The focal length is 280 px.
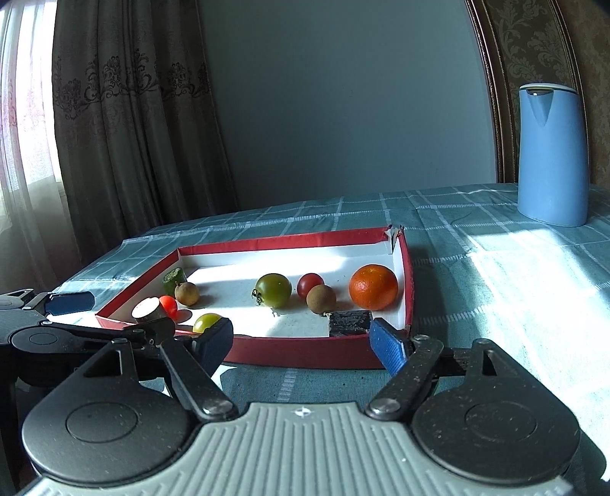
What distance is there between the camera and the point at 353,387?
171mm

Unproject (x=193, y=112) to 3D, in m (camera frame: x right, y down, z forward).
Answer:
(-0.515, -0.674, 1.169)

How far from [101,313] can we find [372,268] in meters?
0.294

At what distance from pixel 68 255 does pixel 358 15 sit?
1.395 meters

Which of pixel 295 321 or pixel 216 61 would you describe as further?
pixel 216 61

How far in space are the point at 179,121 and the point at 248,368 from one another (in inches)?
49.36

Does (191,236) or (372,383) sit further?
(191,236)

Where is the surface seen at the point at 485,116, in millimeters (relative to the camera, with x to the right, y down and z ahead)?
(665, -497, 789)

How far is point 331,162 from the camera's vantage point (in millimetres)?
1163

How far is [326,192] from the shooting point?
1.232 metres

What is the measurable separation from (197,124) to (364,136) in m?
0.784

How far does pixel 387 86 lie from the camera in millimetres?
920

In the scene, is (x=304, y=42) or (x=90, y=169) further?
(x=304, y=42)

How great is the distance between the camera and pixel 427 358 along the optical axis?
7.6cm

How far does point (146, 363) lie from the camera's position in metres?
0.077

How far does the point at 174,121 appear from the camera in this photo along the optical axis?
1.115m

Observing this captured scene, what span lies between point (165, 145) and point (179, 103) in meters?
0.264

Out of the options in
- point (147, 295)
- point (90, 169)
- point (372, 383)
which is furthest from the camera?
point (90, 169)

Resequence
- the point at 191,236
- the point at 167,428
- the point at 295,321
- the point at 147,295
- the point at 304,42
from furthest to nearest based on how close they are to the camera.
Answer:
the point at 304,42 → the point at 191,236 → the point at 147,295 → the point at 295,321 → the point at 167,428

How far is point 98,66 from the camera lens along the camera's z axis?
2.254ft

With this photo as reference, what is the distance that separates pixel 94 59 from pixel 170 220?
763 mm

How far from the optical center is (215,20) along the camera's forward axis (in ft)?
3.452

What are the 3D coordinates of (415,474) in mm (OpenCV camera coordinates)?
(20, 39, 36)
